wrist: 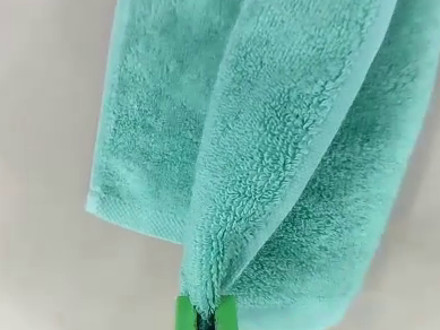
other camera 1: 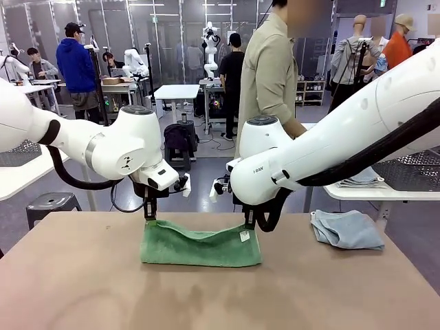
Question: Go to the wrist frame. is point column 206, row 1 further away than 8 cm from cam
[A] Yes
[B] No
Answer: A

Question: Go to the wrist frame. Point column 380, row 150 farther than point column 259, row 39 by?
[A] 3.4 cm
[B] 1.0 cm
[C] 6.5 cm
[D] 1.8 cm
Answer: A

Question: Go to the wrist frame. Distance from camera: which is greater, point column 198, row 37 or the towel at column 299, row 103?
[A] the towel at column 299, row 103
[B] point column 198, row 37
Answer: B

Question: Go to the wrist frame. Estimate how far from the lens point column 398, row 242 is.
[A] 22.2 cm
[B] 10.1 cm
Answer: A

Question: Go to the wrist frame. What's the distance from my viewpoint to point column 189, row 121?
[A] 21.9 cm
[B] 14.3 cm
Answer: A

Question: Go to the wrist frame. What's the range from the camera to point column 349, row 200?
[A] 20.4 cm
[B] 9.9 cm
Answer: A

